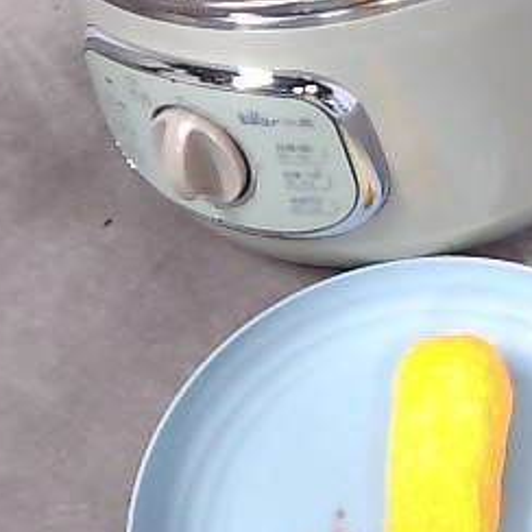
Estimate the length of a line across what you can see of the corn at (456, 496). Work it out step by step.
Real size ≈ 3.8 cm
Endpoints: (385, 490), (501, 500)
Apparent size = √((501 − 385)² + (500 − 490)²) = 116 px
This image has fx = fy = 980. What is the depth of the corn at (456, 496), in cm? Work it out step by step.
Distance from the camera = focal length × real size / apparent size = 980 × 3.8 / 116 = 32.1 cm
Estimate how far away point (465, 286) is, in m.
0.374
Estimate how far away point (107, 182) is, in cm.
47.5
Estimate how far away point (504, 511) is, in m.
0.335
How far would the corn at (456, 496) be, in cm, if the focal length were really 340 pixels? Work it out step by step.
Distance from the camera = focal length × real size / apparent size = 340 × 3.8 / 116 = 11.1 cm
